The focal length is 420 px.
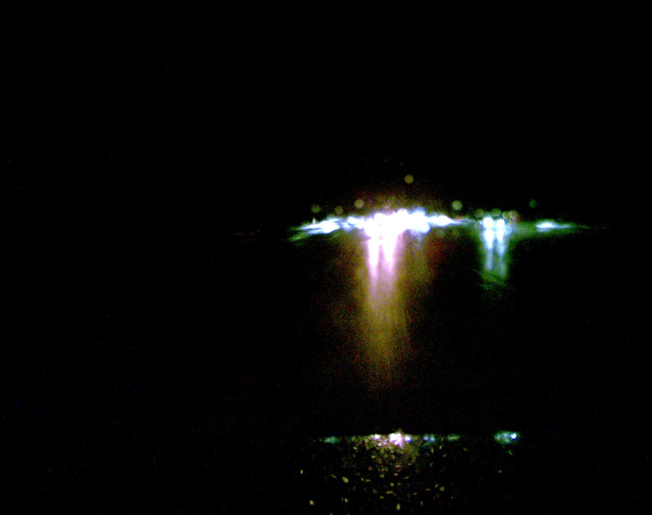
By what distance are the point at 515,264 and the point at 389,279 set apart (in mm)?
4617

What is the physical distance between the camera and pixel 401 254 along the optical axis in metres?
17.9

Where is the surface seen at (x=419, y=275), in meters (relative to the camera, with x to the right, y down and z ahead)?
(2.64, 0.51, 11.70)

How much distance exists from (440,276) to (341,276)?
286 cm

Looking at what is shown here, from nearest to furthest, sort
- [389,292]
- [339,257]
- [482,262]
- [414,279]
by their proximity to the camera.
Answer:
[389,292], [414,279], [482,262], [339,257]

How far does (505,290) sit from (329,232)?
3115 centimetres

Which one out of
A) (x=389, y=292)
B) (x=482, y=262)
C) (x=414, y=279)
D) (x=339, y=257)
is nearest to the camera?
(x=389, y=292)

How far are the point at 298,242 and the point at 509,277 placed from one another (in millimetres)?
21136

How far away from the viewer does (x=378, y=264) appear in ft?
49.0

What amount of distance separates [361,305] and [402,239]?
858 inches

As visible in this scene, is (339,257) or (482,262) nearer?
(482,262)

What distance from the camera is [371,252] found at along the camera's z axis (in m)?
19.3

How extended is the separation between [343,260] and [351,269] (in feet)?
9.39

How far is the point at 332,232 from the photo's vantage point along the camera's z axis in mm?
39660

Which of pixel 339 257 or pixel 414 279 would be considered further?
pixel 339 257

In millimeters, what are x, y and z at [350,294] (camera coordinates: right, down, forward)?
(554, 814, 9354)

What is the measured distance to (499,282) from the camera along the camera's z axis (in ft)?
32.0

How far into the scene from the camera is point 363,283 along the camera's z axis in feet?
34.9

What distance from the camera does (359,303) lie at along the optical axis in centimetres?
836

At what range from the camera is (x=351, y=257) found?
1770 cm

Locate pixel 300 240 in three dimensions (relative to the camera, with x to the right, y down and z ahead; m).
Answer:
(-1.90, -1.31, 31.91)

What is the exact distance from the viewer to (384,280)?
10.9 metres
